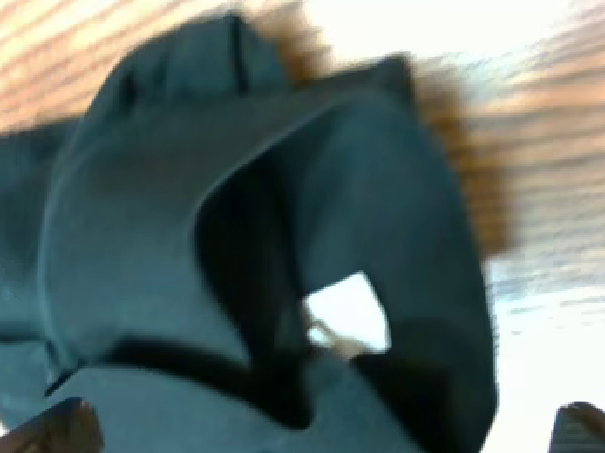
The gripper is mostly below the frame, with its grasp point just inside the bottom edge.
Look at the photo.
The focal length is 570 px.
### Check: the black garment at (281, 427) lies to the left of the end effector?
Yes.

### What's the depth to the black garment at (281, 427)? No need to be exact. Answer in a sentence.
It's about 7 inches away.

